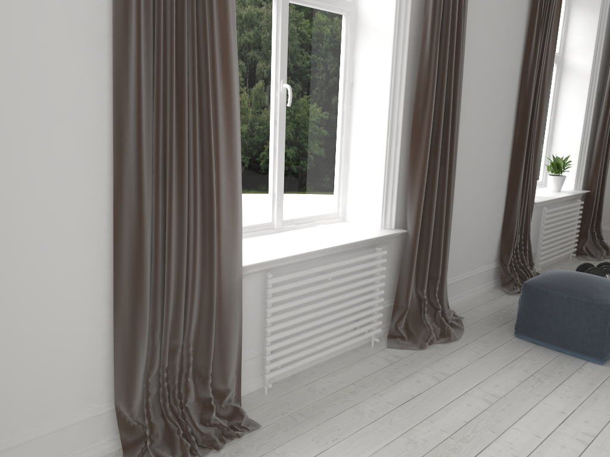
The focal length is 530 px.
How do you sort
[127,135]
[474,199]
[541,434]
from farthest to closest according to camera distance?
[474,199] > [541,434] > [127,135]

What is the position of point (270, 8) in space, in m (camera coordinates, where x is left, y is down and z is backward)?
(0.18, -1.13, -2.71)

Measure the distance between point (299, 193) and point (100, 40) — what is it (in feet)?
4.98

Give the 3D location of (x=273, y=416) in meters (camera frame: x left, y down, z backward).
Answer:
(0.14, 0.85, -2.38)

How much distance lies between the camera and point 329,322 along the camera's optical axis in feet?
9.61

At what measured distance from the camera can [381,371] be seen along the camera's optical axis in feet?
9.32

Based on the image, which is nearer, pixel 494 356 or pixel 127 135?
pixel 127 135

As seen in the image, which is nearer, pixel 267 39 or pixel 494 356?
pixel 267 39

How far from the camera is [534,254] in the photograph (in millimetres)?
4810

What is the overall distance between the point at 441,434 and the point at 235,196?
1357 millimetres

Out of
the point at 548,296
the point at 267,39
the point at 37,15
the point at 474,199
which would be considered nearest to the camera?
the point at 37,15

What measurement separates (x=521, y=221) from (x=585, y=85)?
6.03 ft

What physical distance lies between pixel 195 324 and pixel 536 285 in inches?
84.2

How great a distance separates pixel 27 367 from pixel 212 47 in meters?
1.32

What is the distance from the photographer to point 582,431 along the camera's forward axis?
7.73ft

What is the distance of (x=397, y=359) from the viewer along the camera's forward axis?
299cm

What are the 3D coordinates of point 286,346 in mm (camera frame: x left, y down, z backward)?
(96, 605, -2715)

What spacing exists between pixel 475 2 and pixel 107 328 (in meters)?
2.95

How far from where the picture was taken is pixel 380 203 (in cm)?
314

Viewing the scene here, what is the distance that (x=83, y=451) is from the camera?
2.02 metres

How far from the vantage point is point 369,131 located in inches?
124

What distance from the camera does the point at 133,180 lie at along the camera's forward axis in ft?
6.13
